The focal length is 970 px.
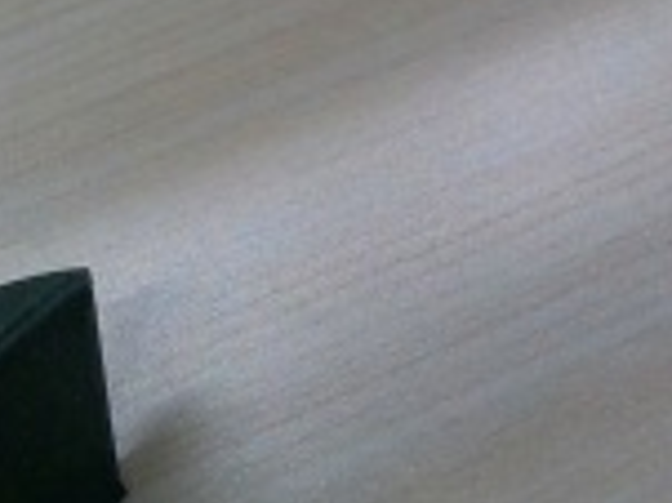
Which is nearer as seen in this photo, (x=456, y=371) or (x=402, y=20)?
(x=456, y=371)

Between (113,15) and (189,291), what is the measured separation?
0.042 meters

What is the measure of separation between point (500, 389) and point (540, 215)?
0.85 inches

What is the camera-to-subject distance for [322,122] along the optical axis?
121 mm

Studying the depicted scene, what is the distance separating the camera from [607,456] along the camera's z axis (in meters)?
0.098

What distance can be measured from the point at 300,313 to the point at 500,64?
0.041 m

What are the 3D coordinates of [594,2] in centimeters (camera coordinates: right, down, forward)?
(3.4, -3.3, 12.3)

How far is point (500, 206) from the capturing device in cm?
11.2

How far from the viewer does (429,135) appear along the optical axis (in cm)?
11.8

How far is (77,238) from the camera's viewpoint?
0.118 meters

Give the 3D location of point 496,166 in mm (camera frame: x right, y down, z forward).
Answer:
(19, -10, 115)

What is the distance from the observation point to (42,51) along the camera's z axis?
0.131m

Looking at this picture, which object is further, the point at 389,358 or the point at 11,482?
the point at 389,358

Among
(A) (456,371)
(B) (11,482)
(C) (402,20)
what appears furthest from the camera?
(C) (402,20)

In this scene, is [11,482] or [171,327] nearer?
[11,482]

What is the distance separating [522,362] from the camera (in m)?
0.104

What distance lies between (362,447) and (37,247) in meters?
0.046

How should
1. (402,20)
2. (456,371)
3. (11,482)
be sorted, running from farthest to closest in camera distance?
1. (402,20)
2. (456,371)
3. (11,482)

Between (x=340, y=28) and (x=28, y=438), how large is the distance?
0.069 metres

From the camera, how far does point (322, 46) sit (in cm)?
12.6

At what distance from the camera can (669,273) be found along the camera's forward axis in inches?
4.15

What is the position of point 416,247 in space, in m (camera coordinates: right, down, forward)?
(0.010, -0.001, 0.112)
